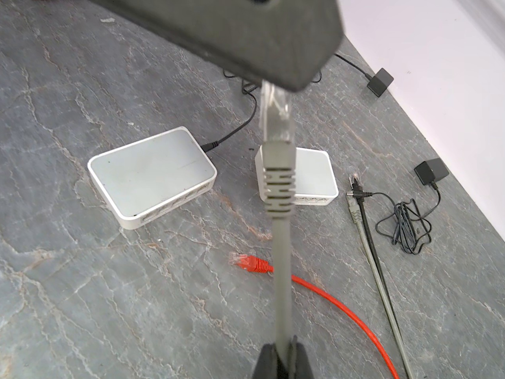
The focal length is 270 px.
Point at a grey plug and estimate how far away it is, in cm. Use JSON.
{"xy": [276, 116], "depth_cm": 7.8}
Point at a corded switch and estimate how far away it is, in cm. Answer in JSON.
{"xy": [150, 172], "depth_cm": 26.1}
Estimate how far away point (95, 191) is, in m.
0.25
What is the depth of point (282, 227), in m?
0.09
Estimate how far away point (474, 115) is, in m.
0.50
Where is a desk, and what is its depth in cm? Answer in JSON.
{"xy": [20, 309], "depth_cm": 19.9}
